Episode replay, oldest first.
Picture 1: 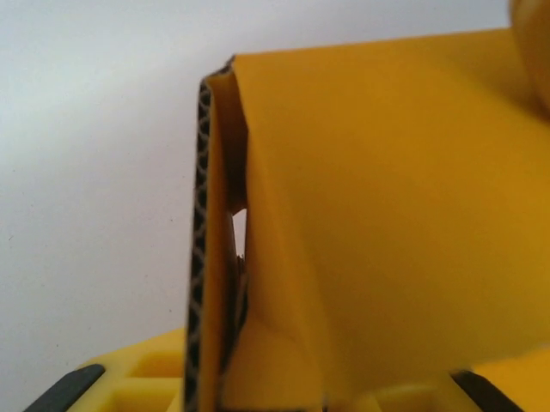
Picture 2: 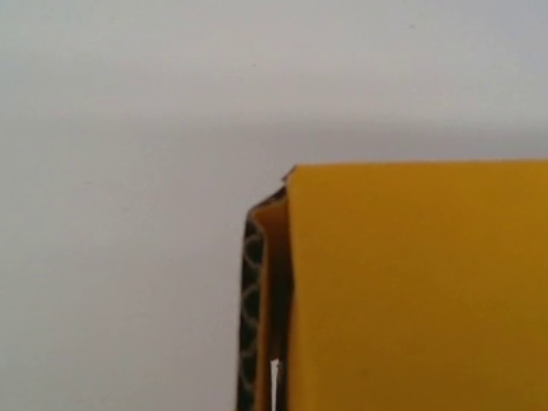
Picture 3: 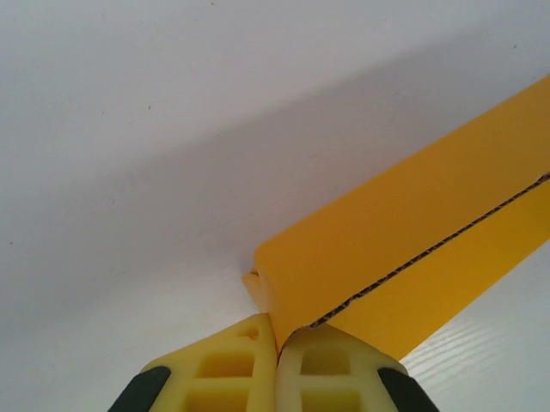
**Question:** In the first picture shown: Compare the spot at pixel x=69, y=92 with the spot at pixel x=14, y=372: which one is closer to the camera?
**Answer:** The spot at pixel x=14, y=372 is nearer the lens.

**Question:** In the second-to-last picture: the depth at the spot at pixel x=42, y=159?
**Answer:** Roughly 27.7 cm from the viewpoint.

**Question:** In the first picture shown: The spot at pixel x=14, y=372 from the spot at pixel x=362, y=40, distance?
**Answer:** Around 22.5 cm, point to point.

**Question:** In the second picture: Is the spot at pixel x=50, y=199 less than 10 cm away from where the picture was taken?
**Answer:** no

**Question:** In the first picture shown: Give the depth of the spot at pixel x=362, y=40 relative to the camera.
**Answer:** The spot at pixel x=362, y=40 sits about 19.9 cm away.

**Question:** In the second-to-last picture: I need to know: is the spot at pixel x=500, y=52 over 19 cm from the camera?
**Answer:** yes

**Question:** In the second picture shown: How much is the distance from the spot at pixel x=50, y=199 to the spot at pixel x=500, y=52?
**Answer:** roughly 29.3 cm

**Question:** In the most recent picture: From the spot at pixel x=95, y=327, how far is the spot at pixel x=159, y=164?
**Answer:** Close to 10.5 cm.

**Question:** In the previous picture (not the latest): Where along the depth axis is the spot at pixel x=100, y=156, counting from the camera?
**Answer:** Maybe 28.2 cm.

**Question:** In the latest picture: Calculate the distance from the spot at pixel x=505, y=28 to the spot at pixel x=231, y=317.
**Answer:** The distance is about 28.5 cm.

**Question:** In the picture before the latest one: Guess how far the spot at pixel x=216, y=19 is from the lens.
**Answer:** It's 35.1 cm away.

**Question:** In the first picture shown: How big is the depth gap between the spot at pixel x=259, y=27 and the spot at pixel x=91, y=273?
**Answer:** Depth difference is 7.5 cm.

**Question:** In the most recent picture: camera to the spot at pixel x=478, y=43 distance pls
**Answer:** 24.5 cm or so.

